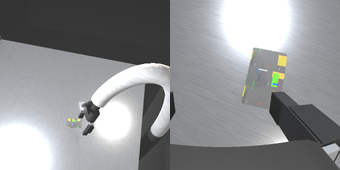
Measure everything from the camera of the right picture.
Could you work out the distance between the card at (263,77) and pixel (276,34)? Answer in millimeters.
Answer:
Roughly 74 millimeters.
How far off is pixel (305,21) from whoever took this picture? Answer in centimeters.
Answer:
Roughly 22.4 centimeters.
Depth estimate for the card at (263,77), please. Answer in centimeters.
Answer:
Roughly 20.7 centimeters.
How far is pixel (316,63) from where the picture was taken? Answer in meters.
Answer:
Roughly 0.213 meters.
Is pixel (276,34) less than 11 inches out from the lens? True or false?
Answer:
True.
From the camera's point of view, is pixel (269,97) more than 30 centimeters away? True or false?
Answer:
False.
